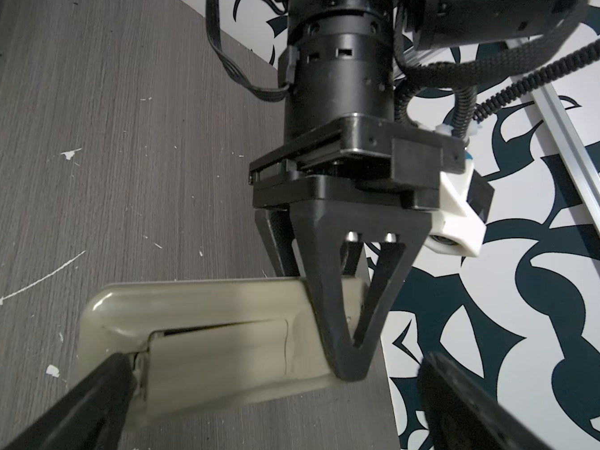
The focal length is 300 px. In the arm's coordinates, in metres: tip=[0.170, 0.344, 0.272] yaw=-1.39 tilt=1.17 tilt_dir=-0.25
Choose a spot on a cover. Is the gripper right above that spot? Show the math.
Cover: at (221, 352)
Where the gripper would land: (212, 371)
Gap right in the image ~ 0.001 m
Gap up in the image ~ 0.006 m
Image right, in the arm's axes = (cos(yaw), sin(yaw)) = (cos(-1.39), sin(-1.39)) = (0.180, -0.984)
Image up, in the arm's axes = (-sin(yaw), cos(yaw)) = (0.984, 0.180)
Move = gap right * image right + gap up * image up = 0.001 * (0.180, -0.984) + 0.006 * (0.984, 0.180) = (0.006, 0.000) m
Goal = tip + move = (0.170, 0.344) + (0.006, 0.000) = (0.176, 0.344) m
Distance to move = sqrt(0.006**2 + 0.000**2) = 0.006 m
Lined up (within 0.02 m)? 0.006 < 0.02, so yes
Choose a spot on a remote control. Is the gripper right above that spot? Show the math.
Remote control: at (202, 303)
Where the gripper would land: (212, 371)
Gap right in the image ~ -0.009 m
Gap up in the image ~ 0.022 m
Image right, in the arm's axes = (cos(yaw), sin(yaw)) = (cos(-1.39), sin(-1.39)) = (0.180, -0.984)
Image up, in the arm's axes = (-sin(yaw), cos(yaw)) = (0.984, 0.180)
Move = gap right * image right + gap up * image up = -0.009 * (0.180, -0.984) + 0.022 * (0.984, 0.180) = (0.020, 0.013) m
Goal = tip + move = (0.170, 0.344) + (0.020, 0.013) = (0.190, 0.357) m
Distance to move = sqrt(0.020**2 + 0.013**2) = 0.024 m
Lined up (within 0.02 m)? 0.024 >= 0.02, so no
